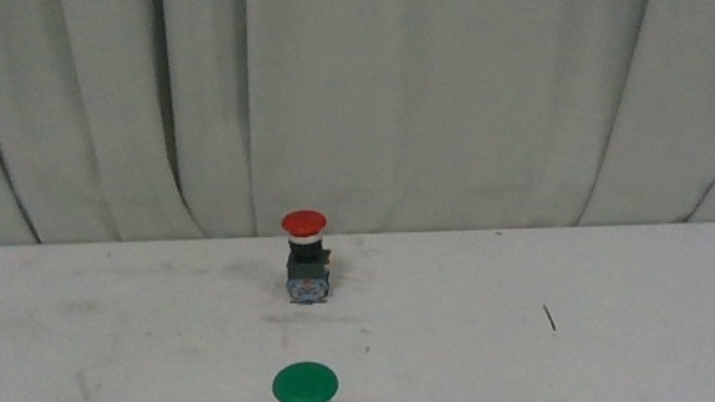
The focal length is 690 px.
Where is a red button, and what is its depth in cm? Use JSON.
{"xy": [304, 222], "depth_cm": 57.8}
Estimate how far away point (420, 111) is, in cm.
62.6
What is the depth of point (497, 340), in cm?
55.8
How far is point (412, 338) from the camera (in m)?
0.562
